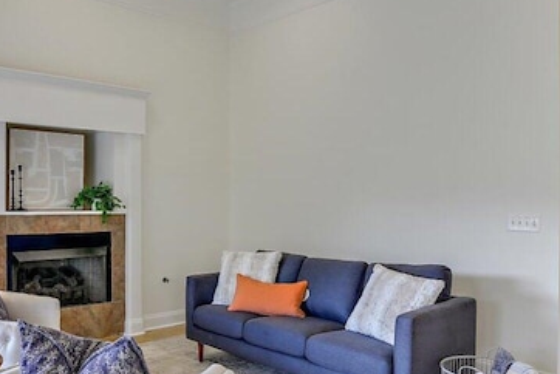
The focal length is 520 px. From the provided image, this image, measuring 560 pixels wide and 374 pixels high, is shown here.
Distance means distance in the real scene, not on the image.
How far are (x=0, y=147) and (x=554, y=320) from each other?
4.39 m

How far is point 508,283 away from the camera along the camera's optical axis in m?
3.88

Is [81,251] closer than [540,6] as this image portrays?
No

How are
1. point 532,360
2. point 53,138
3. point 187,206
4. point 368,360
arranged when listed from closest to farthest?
point 368,360, point 532,360, point 53,138, point 187,206

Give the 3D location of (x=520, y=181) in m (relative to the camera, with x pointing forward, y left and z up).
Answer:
(3.85, -1.64, 0.03)

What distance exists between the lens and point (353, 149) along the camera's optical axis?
4.83 metres

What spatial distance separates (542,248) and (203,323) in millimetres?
2464

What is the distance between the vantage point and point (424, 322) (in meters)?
2.99

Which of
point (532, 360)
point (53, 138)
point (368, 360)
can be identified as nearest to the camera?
point (368, 360)

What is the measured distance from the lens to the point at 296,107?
5.30m

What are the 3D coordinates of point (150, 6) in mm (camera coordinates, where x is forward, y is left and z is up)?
(5240, 1331, 1838)

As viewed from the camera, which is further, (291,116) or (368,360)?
(291,116)

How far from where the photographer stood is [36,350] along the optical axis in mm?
1661

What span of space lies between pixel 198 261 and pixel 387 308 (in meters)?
2.76

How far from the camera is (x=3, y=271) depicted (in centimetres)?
408

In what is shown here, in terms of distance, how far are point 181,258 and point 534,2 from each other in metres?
3.80

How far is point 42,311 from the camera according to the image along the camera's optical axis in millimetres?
3258

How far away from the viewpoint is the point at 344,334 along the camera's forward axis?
3.36m

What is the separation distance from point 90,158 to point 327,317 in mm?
2900

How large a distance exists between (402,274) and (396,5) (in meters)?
2.33

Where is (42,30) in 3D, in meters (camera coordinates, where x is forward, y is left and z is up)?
(4.42, 2.11, 1.40)

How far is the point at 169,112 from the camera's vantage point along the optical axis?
17.7 ft

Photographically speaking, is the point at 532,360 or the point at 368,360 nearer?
the point at 368,360
